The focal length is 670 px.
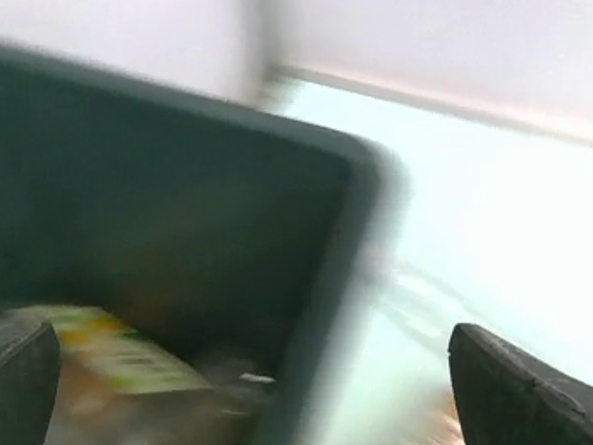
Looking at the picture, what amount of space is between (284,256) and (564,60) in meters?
0.471

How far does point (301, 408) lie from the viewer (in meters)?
0.217

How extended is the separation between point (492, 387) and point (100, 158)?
0.860 feet

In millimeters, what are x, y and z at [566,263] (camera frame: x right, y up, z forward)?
(249, -39, 631)

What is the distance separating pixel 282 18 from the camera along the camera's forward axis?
2.506 feet

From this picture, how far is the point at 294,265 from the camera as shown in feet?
1.113

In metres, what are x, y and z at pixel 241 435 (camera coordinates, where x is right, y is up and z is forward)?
(-0.033, -0.126, 0.389)

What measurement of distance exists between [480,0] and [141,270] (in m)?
0.441

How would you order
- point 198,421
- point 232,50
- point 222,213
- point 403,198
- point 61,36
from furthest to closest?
point 232,50
point 403,198
point 61,36
point 198,421
point 222,213

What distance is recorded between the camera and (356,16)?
2.386 ft

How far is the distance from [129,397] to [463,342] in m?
0.270

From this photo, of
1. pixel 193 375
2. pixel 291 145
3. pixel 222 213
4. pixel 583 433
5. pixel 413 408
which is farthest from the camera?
pixel 413 408

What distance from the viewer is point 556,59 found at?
0.683 meters

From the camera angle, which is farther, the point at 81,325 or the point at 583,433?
the point at 81,325

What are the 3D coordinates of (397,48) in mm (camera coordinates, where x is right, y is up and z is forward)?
(108, 186, 741)

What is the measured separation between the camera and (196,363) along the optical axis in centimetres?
45.3

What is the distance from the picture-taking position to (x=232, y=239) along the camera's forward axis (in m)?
0.347

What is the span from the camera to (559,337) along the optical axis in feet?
1.930

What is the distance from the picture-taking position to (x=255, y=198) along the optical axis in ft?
1.026

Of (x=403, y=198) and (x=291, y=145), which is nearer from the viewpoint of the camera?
(x=291, y=145)

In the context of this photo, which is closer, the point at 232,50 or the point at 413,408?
the point at 413,408

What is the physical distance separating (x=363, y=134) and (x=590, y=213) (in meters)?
0.239

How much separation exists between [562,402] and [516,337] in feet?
1.699
